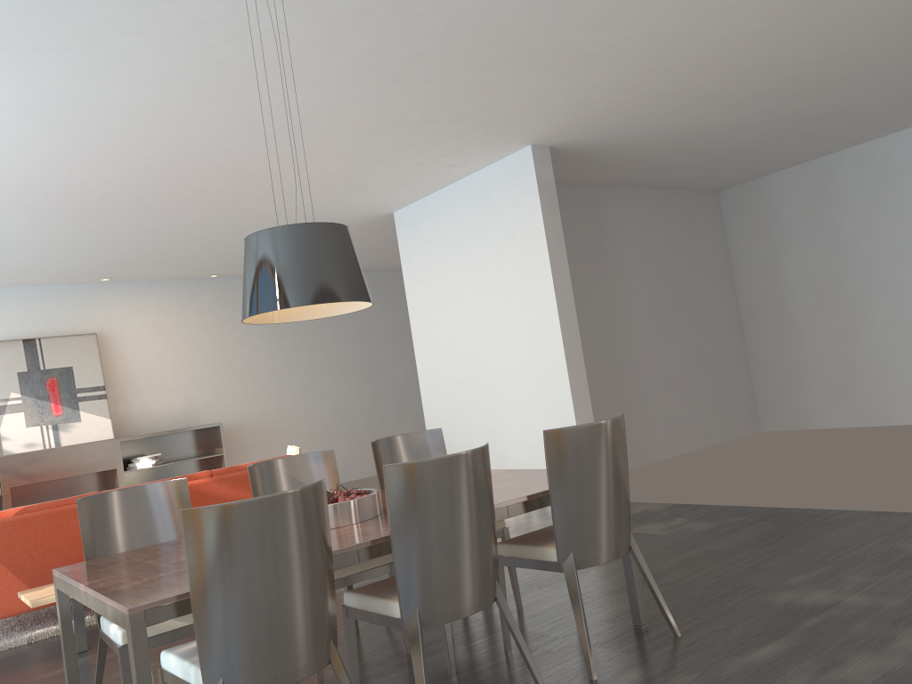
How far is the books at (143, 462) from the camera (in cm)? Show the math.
Endpoints: (128, 465), (162, 459)
Real size ≈ 41.2 cm
Size in pixels = √((162 - 128)² + (465 - 459)²) = 35 px
Focal length ≈ 790 px
Depth = focal length · real size / size in pixels = 790 · 41.2 / 35 = 929.9 cm
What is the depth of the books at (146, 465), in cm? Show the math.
Endpoints: (127, 466), (162, 463)
Real size ≈ 42.7 cm
Size in pixels = √((162 - 127)² + (466 - 463)²) = 35 px
Depth = focal length · real size / size in pixels = 790 · 42.7 / 35 = 963.8 cm
